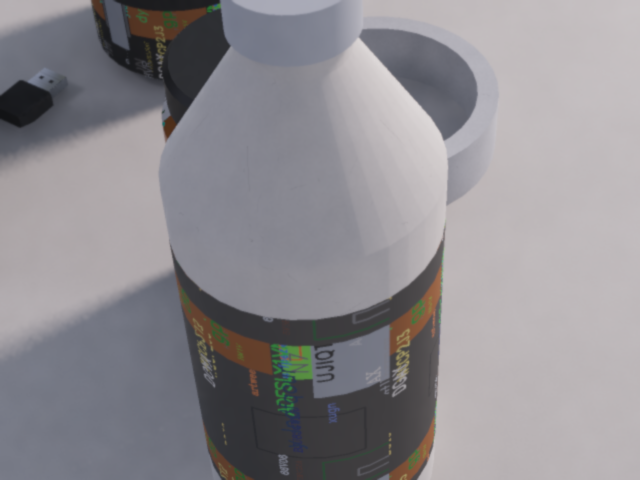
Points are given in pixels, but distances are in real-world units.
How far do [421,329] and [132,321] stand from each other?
0.146 m

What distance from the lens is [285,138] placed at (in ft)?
0.870

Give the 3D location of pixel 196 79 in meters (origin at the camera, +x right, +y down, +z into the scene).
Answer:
(-0.035, -0.045, 0.350)

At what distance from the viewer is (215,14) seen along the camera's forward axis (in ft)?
1.215

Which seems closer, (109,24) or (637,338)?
(637,338)

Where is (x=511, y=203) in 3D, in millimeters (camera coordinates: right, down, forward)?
(70, -13, 456)

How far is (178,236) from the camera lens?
288 millimetres

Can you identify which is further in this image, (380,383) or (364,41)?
(364,41)

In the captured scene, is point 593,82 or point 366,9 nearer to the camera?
point 593,82

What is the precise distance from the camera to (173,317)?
42.5 cm

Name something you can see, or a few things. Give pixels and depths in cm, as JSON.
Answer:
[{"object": "plug", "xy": [31, 97], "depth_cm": 49.7}]

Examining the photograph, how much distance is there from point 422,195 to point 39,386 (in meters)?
0.180

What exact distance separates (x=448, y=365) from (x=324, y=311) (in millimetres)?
132

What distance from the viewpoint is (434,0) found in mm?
545

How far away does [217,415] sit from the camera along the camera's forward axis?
33.3 centimetres

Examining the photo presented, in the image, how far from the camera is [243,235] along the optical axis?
0.896 feet

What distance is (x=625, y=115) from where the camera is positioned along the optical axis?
0.487m

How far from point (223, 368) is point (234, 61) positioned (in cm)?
8.2
